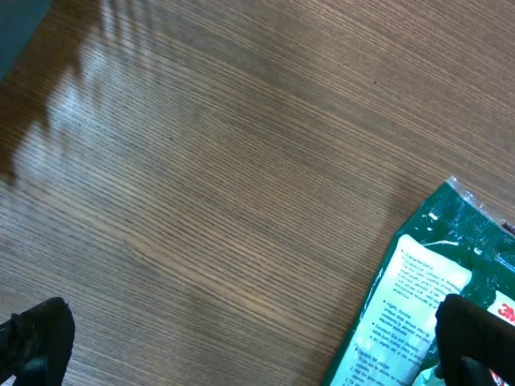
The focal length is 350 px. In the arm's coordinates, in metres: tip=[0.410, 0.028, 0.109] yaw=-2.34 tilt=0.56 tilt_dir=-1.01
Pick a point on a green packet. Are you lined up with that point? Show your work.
Green packet: pixel (458, 252)
Where the gripper would land: (224, 264)
Gap right in the image ≈ 0.151 m
Gap up in the image ≈ 0.008 m
Image right, in the arm's axes = (cos(yaw), sin(yaw)) = (cos(-2.34), sin(-2.34)) = (-0.696, -0.718)
Image up, in the arm's axes = (-sin(yaw), cos(yaw)) = (0.718, -0.696)
Move = gap right × image right + gap up × image up = 0.151 × (-0.696, -0.718) + 0.008 × (0.718, -0.696) = (-0.099, -0.114) m
New position = tip + move = (0.410, 0.028) + (-0.099, -0.114) = (0.311, -0.086) m
Length of the move = √((-0.099)² + (-0.114)²) = 0.151 m
Lined up (within 0.02 m)? 0.151 ≥ 0.02, so no
